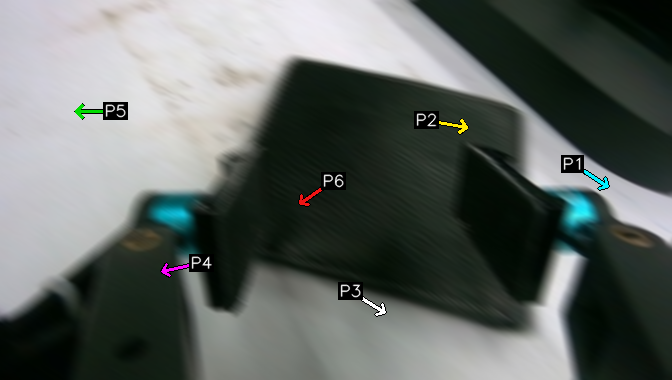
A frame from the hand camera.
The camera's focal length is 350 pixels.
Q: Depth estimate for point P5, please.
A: Point P5 sits 14.0 cm from the camera.
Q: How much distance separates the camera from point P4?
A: Point P4 is at a depth of 6.1 cm.
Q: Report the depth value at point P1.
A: The camera's distance to point P1 comes out to 16.4 cm.
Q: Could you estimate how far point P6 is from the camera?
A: Point P6 is at a depth of 13.4 cm.
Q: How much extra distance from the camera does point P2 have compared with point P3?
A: The front-to-back separation from point P3 back to point P2 is 5.1 cm.
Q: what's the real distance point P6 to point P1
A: The distance separating point P6 and point P1 is roughly 14.8 cm.
